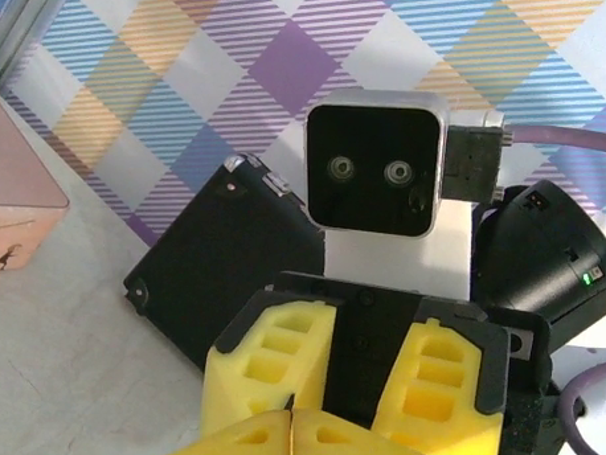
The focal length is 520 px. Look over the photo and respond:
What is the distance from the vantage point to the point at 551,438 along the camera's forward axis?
0.265m

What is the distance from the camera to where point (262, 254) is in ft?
1.686

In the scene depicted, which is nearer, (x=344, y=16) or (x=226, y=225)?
(x=226, y=225)

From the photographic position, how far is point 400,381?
120 mm

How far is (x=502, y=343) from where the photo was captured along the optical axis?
13.8cm

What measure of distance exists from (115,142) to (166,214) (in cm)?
12.8

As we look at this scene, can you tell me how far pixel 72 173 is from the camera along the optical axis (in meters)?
0.692

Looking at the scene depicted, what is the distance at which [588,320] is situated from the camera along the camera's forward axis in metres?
0.243

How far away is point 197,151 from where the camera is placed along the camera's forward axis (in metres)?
0.727

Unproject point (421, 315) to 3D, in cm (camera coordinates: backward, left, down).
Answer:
(-15.0, -3.4, 2.5)

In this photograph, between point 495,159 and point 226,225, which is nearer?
point 495,159

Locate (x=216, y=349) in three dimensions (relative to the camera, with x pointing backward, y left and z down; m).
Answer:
(-0.130, 0.022, 0.031)

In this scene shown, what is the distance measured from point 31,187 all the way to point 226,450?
454 mm

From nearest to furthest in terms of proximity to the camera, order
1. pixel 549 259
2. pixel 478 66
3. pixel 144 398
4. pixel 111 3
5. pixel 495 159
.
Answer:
pixel 495 159 < pixel 549 259 < pixel 144 398 < pixel 478 66 < pixel 111 3

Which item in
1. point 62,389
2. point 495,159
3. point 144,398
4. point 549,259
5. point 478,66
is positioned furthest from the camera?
point 478,66

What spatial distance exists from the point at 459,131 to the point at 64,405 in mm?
400

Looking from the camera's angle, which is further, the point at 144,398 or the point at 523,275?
the point at 144,398

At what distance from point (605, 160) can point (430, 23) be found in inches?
10.44

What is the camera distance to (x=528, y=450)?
6.28 inches

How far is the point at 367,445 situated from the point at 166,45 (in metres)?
0.721

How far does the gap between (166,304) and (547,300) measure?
415 millimetres

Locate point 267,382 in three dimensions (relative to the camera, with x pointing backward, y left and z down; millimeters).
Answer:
(-122, 8, 37)

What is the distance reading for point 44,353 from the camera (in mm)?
442
